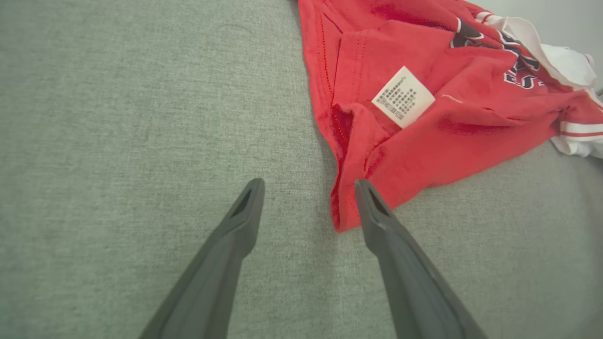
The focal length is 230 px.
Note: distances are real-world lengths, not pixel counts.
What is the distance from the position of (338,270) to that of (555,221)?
0.20m

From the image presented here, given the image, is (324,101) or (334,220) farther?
(324,101)

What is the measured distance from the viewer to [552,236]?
17.2 centimetres

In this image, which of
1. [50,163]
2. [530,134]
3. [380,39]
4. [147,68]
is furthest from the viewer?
[530,134]

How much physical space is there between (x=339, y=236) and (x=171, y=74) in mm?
131

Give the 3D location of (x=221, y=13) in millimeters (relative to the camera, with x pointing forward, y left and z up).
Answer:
(157, 57, 118)

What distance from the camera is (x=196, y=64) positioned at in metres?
0.13

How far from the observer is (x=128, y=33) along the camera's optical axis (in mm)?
130

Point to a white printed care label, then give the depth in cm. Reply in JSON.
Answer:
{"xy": [403, 96], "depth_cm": 13.3}

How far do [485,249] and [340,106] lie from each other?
0.14 meters

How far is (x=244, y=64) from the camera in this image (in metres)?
0.14

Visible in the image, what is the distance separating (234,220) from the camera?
0.08 metres

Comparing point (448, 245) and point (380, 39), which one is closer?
point (448, 245)

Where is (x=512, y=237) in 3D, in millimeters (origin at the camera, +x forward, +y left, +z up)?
(159, -153, -42)

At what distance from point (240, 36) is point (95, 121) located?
0.334 feet

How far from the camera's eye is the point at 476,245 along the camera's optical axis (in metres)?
0.15

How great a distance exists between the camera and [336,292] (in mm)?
112

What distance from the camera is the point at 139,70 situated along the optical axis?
0.12 meters
